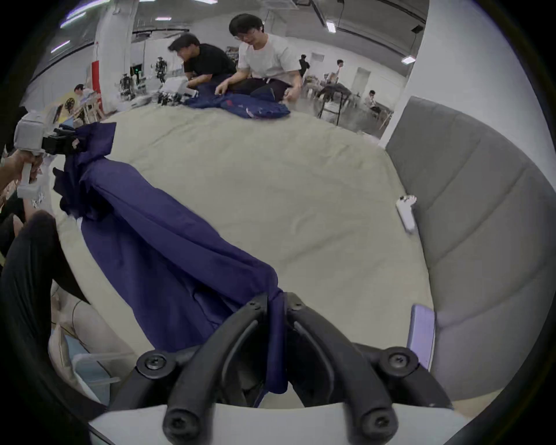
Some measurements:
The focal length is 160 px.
Is the surface at (175, 301) farther from the camera than the surface at (241, 124)?
No
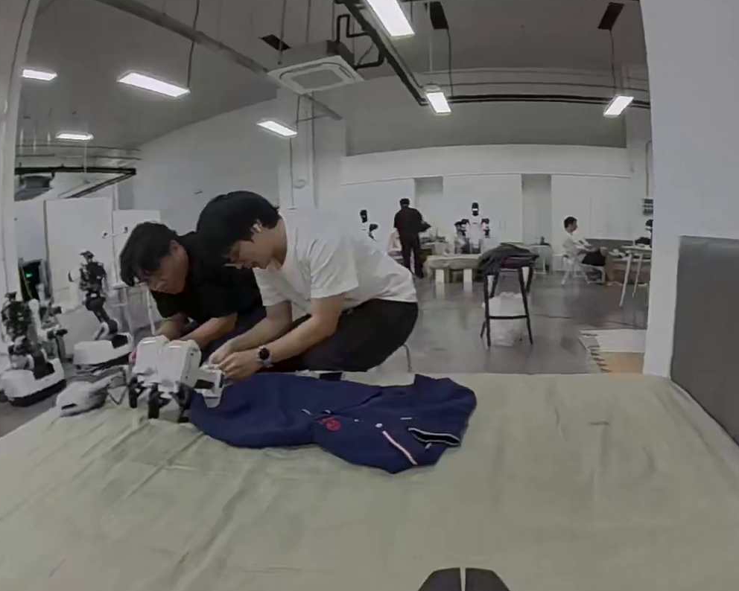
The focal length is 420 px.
Is the surface at (442, 62) farther from the camera than the surface at (116, 251)?
Yes
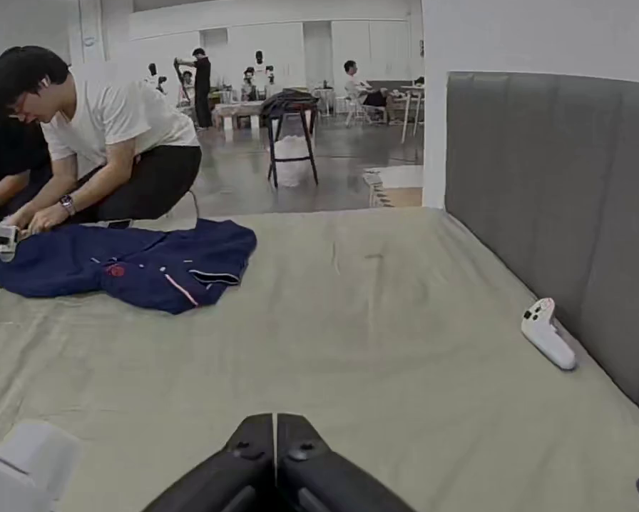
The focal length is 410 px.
Is the surface at (451, 280) farther from the camera than the surface at (321, 231)?
No
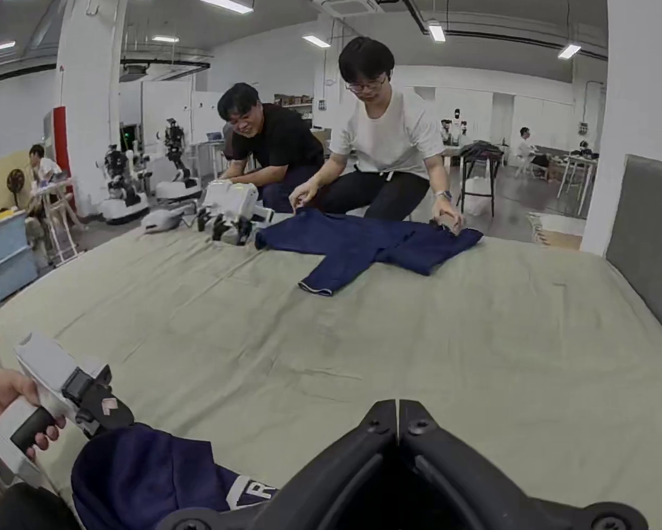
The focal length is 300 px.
Is the surface at (181, 250) farther from the camera than the surface at (189, 333)?
Yes
